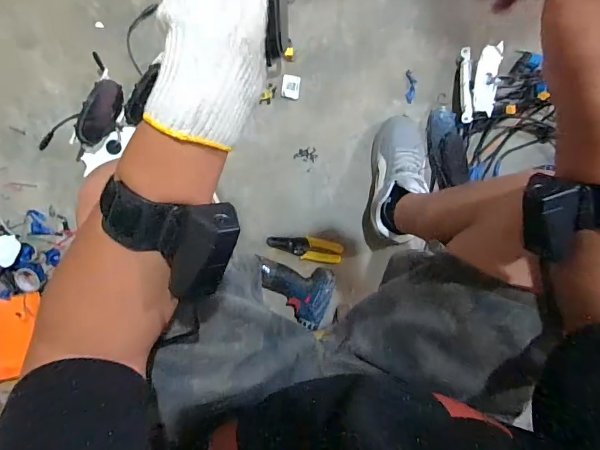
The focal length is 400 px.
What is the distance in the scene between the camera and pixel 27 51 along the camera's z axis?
2.421ft

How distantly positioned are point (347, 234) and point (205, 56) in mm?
686

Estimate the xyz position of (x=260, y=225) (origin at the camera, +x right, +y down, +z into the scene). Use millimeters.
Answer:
(-84, 1, 840)

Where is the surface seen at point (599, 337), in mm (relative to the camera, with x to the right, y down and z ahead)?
(231, 87, 314)

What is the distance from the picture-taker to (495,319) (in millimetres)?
411

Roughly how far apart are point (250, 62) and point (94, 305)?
0.201m

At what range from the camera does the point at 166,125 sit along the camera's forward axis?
235 millimetres

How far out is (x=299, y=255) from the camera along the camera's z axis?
2.810 feet

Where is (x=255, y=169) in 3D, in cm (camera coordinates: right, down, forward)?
(-9.1, -11.4, 82.0)

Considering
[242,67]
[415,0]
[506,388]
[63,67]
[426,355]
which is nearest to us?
[242,67]

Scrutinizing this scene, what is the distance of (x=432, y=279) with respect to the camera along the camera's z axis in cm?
47.6

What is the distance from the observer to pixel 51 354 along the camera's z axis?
0.285 meters

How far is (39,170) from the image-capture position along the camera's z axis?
2.590 ft

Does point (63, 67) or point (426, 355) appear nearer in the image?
point (426, 355)

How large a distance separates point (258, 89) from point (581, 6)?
0.197m

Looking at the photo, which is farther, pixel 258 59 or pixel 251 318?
pixel 251 318

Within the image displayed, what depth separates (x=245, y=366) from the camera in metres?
0.443

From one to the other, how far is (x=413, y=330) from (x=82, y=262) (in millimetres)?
363

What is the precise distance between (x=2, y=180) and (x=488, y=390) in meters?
0.886

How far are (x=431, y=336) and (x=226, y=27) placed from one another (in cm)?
38.6

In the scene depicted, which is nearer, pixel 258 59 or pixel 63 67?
pixel 258 59

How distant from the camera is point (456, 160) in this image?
34.05 inches

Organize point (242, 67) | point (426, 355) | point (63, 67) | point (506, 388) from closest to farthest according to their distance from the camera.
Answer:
point (242, 67)
point (506, 388)
point (426, 355)
point (63, 67)
